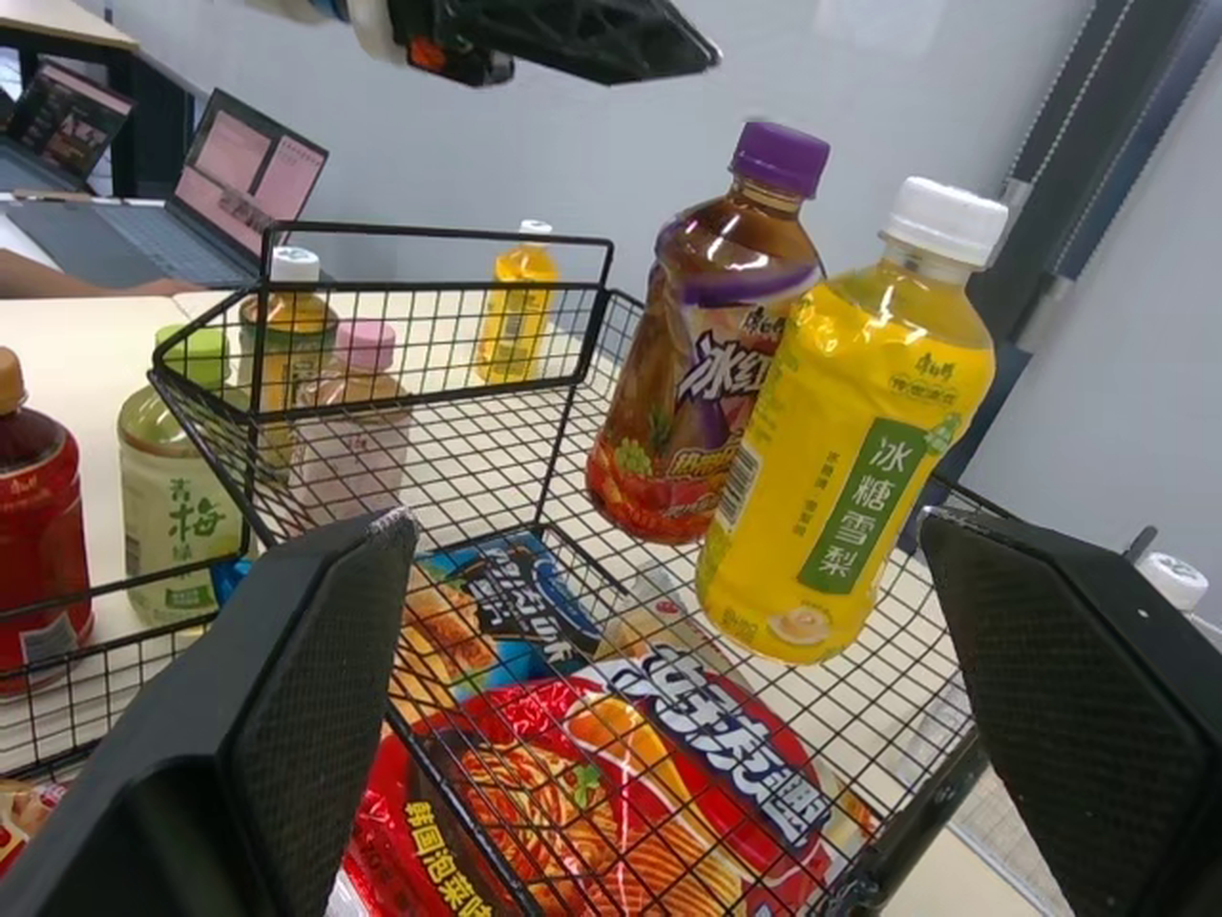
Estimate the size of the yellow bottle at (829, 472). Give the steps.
Real size ≈ 14.9 cm
Edge pixels: (744, 644), (969, 193)
Apparent size = √((969 − 744)² + (644 − 193)²) = 504 px
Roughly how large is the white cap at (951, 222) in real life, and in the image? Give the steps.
Real size ≈ 2.9 cm
Edge pixels: (894, 202), (1000, 240)
Apparent size = √((1000 − 894)² + (240 − 202)²) = 113 px
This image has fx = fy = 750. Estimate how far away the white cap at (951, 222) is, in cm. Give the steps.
Distance = focal length × real size / apparent size = 750 × 2.9 / 113 = 19.2 cm
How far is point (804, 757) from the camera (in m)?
0.298
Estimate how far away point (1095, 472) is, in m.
0.707
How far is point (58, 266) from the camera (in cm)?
93.4
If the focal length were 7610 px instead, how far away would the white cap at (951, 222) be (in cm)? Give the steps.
Distance = focal length × real size / apparent size = 7610 × 2.9 / 113 = 195.3 cm
